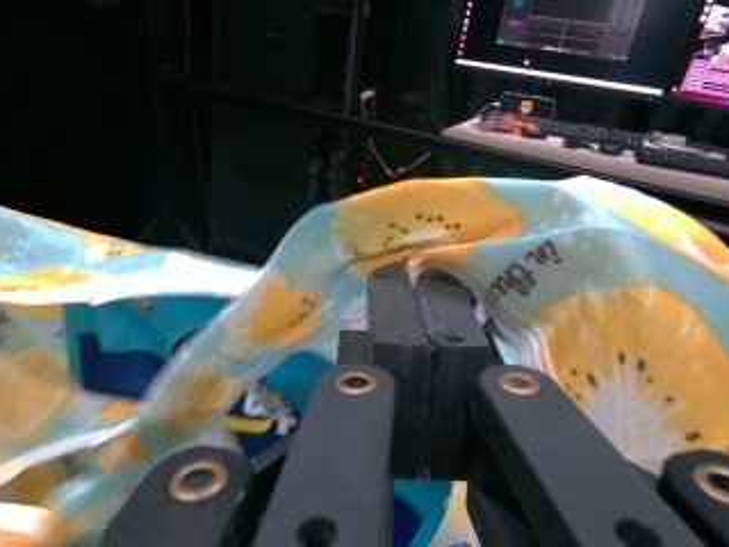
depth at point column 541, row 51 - 149 cm
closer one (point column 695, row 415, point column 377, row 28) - point column 695, row 415
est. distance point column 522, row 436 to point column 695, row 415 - 5 cm
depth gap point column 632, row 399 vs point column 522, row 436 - 3 cm
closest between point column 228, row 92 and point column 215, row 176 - point column 228, row 92
